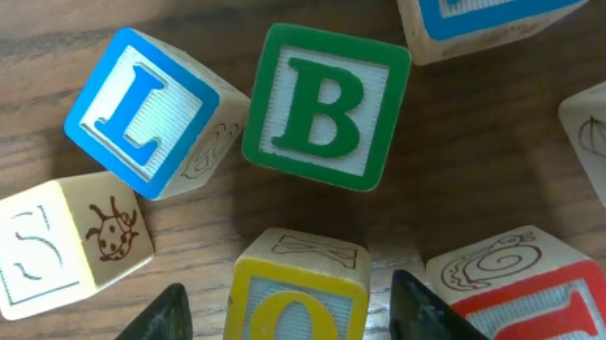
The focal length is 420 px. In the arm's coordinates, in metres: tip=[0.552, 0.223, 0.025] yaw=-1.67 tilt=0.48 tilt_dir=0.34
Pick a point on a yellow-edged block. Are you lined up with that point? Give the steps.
Yellow-edged block: pixel (297, 311)
Going straight down, the gripper lands at: (276, 316)
Offset right in the picture ≈ 0.006 m
Offset up in the picture ≈ 0.003 m
Picture right, in the arm's axes = (cos(yaw), sin(yaw)) = (cos(-1.67), sin(-1.67)) = (-0.099, -0.995)
Picture up, in the arm's axes = (-sin(yaw), cos(yaw)) = (0.995, -0.099)
Move = offset right × picture right + offset up × picture up = 0.006 × (-0.099, -0.995) + 0.003 × (0.995, -0.099) = (0.002, -0.006) m
Goal = tip + move = (0.552, 0.223) + (0.002, -0.006) = (0.554, 0.217) m
Distance to move = √(0.002² + (-0.006)²) = 0.006 m
Lined up (within 0.02 m)? 0.006 < 0.02, so yes
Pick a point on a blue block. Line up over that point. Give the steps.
Blue block: pixel (144, 98)
Going straight down, the gripper lands at: (276, 316)
Offset right in the picture ≈ -0.030 m
Offset up in the picture ≈ 0.049 m
Picture right, in the arm's axes = (cos(yaw), sin(yaw)) = (cos(-1.67), sin(-1.67)) = (-0.099, -0.995)
Picture up, in the arm's axes = (-sin(yaw), cos(yaw)) = (0.995, -0.099)
Move = offset right × picture right + offset up × picture up = -0.030 × (-0.099, -0.995) + 0.049 × (0.995, -0.099) = (0.052, 0.025) m
Goal = tip + move = (0.552, 0.223) + (0.052, 0.025) = (0.604, 0.248) m
Distance to move = √(0.052² + 0.025²) = 0.058 m
Lined up before moving (within 0.02 m)? 0.058 ≥ 0.02, so no
